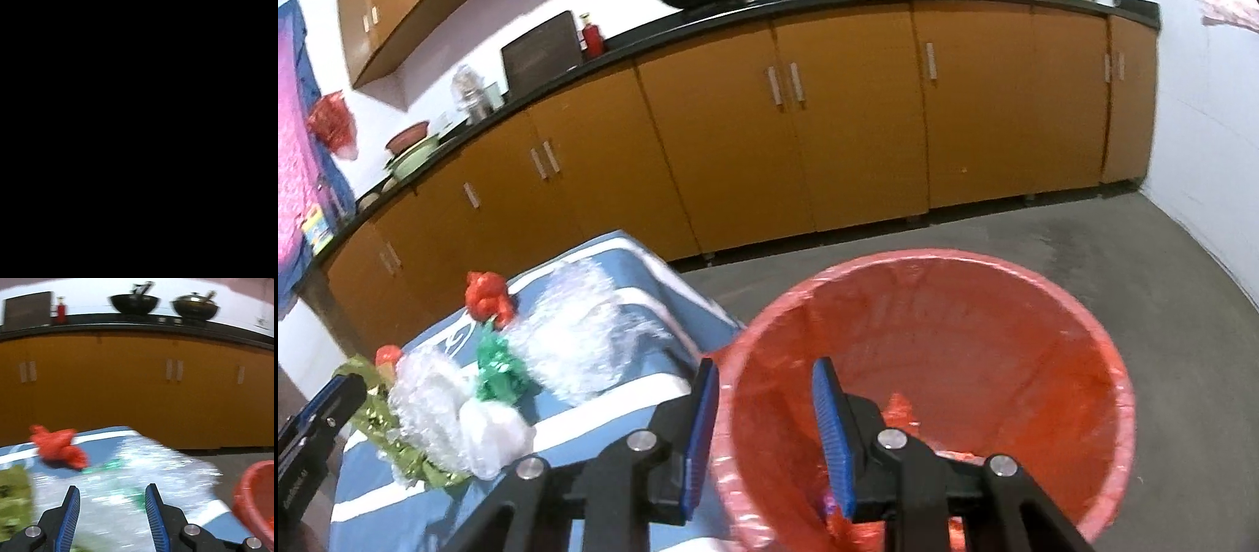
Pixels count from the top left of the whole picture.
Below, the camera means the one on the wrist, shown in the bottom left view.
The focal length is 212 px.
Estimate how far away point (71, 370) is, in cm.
103.9
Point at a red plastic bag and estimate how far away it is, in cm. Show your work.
Location: (59, 446)
Endpoints: (57, 462), (61, 430)
Size in the image = √((61 - 57)² + (462 - 430)²) = 32 px
Actual size ≈ 5.6 cm
Depth = focal length · actual size / size in the image = 212 · 5.6 / 32 = 37.1 cm
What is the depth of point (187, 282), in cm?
123.7
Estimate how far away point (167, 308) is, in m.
1.348
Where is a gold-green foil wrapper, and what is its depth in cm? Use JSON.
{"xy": [1, 503], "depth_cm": 15.8}
